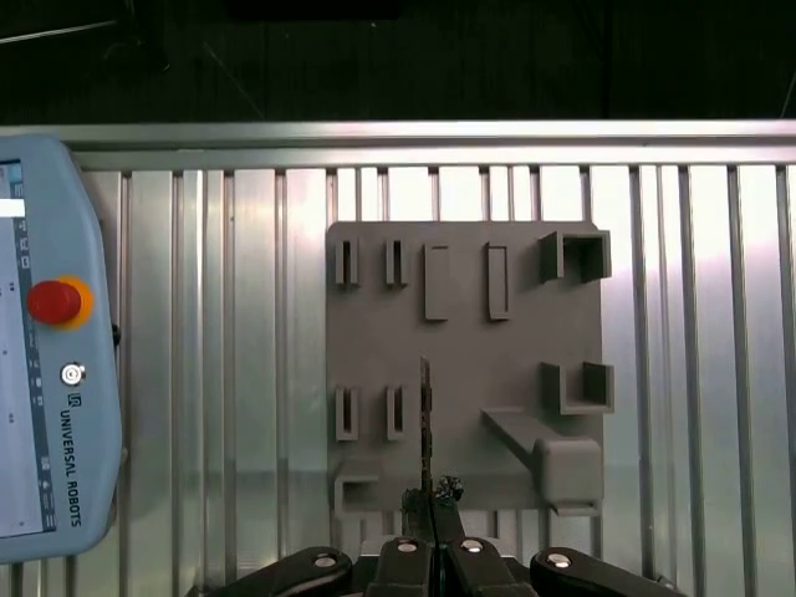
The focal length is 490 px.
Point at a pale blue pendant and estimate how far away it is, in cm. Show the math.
Pixel: (47, 373)
Edges: (60, 143), (60, 555)
Size in the image = 555 - 143 = 412 px
Real size ≈ 28.7 cm
Distance = focal length × real size / size in the image = 490 × 28.7 / 412 = 34.1 cm
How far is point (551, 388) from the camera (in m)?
0.35
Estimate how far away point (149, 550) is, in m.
0.37
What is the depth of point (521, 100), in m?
1.19
